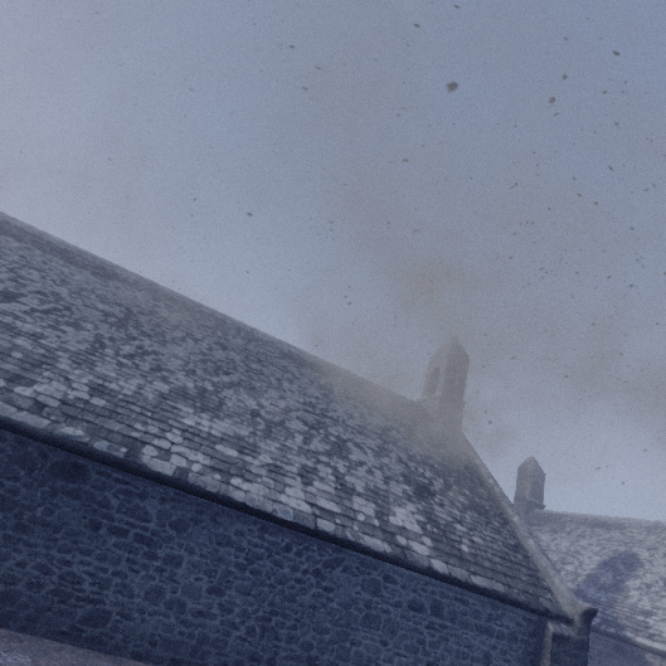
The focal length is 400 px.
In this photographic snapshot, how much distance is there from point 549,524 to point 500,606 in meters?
21.6

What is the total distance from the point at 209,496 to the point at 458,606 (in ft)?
21.1

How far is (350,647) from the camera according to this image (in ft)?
27.5

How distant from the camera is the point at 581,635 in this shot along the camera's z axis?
10096 mm

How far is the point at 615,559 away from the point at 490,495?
13530 mm

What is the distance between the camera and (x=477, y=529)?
11.8 m

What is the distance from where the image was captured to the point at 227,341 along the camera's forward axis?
14.4m

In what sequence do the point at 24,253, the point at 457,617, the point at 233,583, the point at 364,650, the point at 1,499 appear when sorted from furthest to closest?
the point at 24,253, the point at 457,617, the point at 364,650, the point at 233,583, the point at 1,499

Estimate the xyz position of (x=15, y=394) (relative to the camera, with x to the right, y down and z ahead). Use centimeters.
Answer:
(-612, 120, 779)

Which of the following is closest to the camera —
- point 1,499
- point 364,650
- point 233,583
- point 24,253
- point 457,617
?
point 1,499

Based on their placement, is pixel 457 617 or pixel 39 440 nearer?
pixel 39 440

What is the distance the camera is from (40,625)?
6714 millimetres

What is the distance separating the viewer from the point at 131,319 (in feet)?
41.0

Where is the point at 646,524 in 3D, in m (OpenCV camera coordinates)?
(18.16, 11.12, 23.39)

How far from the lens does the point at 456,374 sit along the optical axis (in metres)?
19.1

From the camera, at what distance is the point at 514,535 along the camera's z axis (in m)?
12.5

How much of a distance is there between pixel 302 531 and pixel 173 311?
9301mm

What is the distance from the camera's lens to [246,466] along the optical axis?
925cm

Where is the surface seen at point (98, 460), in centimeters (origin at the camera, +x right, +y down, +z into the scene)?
(-438, 240, 758)

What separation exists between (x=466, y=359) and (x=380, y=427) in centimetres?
713

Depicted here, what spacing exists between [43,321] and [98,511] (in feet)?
17.5

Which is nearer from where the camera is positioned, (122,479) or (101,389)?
(122,479)

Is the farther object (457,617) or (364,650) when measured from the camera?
(457,617)
